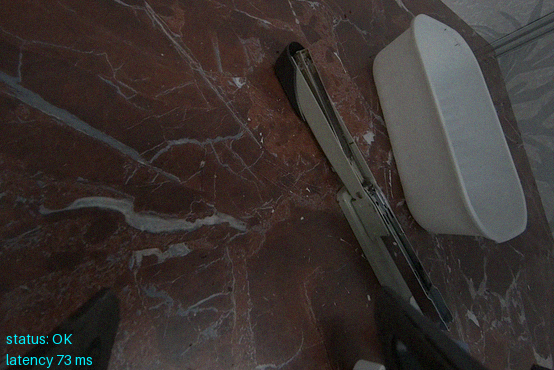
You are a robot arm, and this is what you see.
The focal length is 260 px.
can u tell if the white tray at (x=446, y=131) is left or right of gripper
Right.

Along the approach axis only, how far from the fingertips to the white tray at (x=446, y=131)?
0.173 meters.

